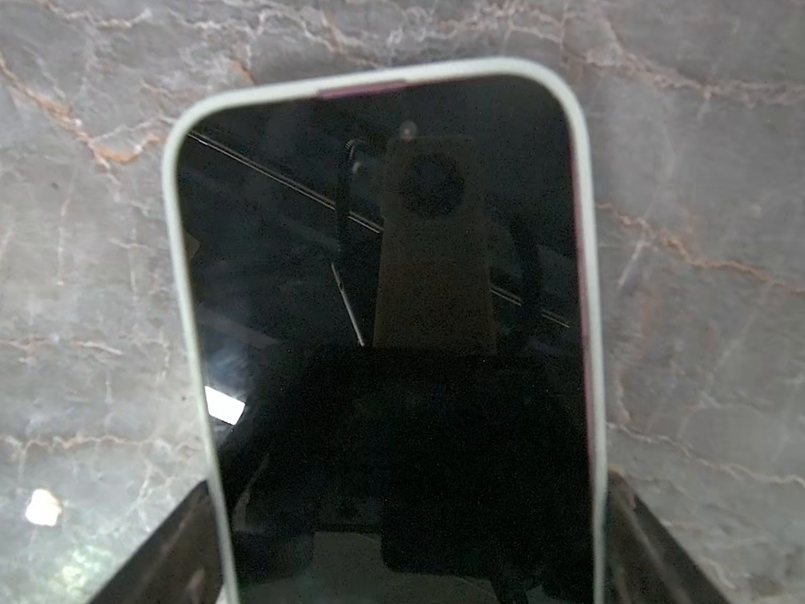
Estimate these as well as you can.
[INFO] distance, fingertips to the pale mint phone case near (590, 246): 62 mm.
